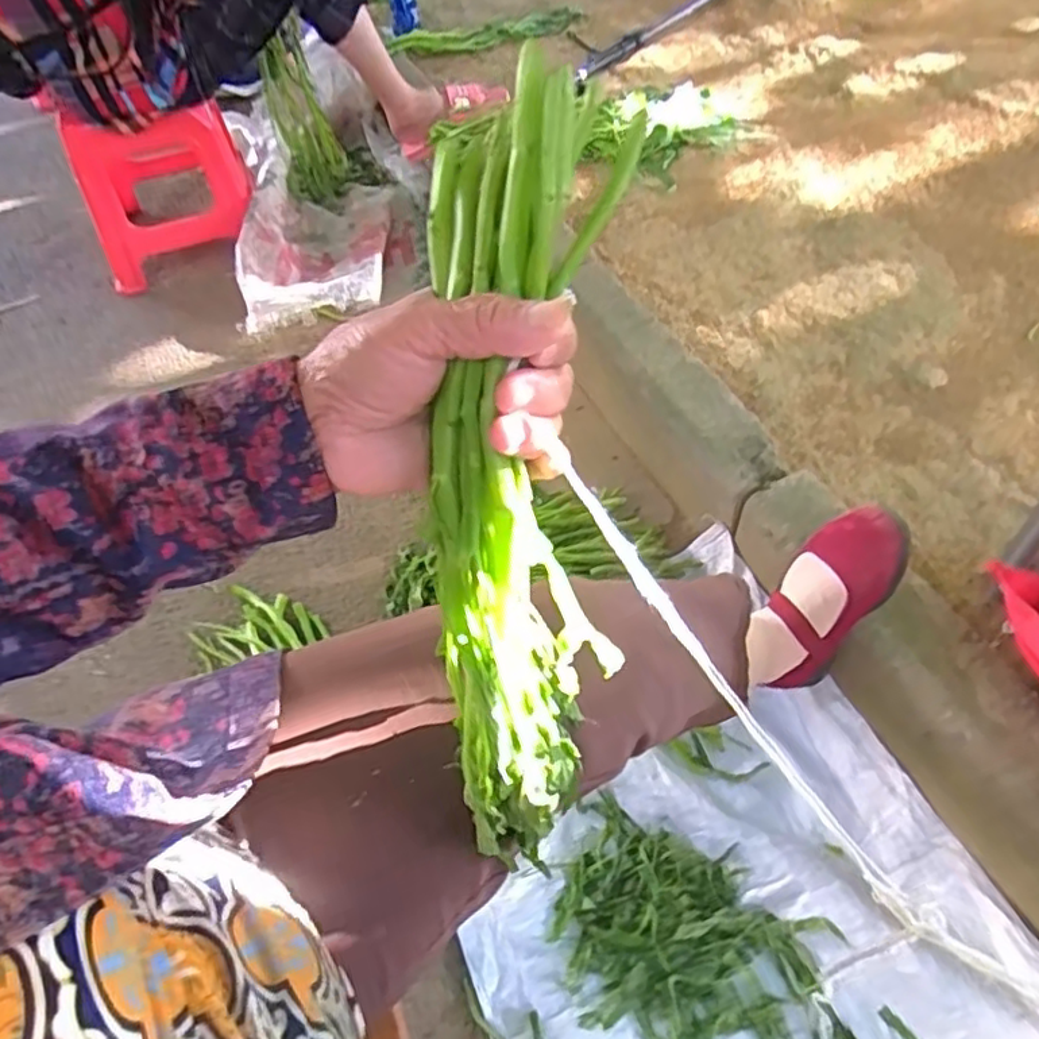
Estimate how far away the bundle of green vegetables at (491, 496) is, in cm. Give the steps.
Opposite edges: (538, 51), (506, 862)
Physical size ≈ 35.5 cm
Apparent size = √((538 − 506)² + (862 − 51)²) = 812 px
Focal length ≈ 760 px
Depth = focal length × physical size / apparent size = 760 × 35.5 / 812 = 33.2 cm
